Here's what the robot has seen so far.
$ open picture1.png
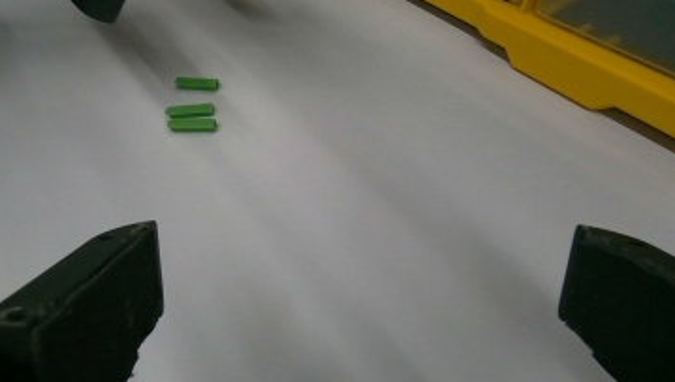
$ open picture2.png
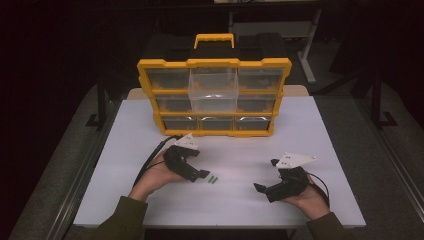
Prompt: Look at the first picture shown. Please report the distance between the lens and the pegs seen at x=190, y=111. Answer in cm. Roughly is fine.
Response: 22 cm

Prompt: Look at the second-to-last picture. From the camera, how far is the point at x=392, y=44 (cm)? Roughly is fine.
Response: 26 cm

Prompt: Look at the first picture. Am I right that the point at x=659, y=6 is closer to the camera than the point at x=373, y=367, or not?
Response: no

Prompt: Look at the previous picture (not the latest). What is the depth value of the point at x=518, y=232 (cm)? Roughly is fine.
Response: 17 cm

